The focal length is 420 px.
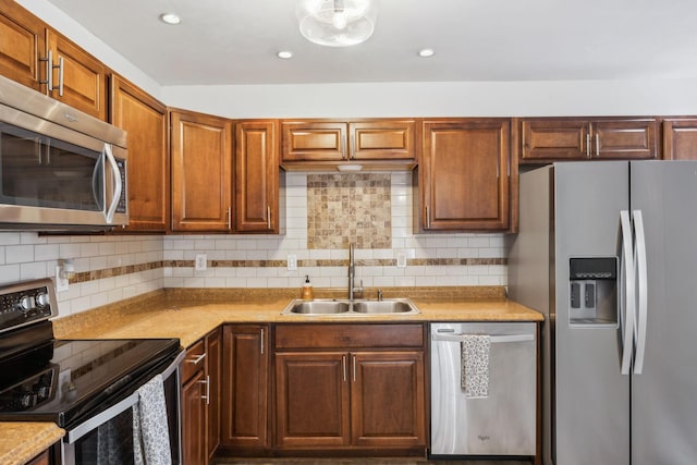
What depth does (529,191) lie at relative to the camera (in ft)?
8.43

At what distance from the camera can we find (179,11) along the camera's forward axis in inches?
78.4

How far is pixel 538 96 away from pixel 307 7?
81.7 inches

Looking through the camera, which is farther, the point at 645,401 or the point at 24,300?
the point at 645,401

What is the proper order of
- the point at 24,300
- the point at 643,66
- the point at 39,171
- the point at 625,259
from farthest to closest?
the point at 643,66, the point at 625,259, the point at 24,300, the point at 39,171

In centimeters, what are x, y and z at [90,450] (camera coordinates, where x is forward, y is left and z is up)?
(125, 77, -65)

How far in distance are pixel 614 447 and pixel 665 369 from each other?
0.50 metres

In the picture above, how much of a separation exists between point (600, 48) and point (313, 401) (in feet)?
8.68

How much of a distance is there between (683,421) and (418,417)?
4.55ft

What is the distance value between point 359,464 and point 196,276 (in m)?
1.69

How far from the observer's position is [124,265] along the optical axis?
2.61 metres

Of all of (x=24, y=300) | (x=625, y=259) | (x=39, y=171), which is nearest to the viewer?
(x=39, y=171)

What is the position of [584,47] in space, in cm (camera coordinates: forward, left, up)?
(240, -135, 106)

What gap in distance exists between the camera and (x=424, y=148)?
2750 millimetres

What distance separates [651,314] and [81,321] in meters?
2.98

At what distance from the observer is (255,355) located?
2477 mm

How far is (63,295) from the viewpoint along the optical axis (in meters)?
2.08

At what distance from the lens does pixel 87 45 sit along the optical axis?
217cm

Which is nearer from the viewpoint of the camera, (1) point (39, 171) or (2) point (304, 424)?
(1) point (39, 171)

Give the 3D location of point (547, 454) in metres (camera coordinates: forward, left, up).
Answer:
(2.39, -1.13, -1.27)

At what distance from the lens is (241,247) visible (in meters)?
3.08

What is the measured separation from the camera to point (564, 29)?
7.19 ft
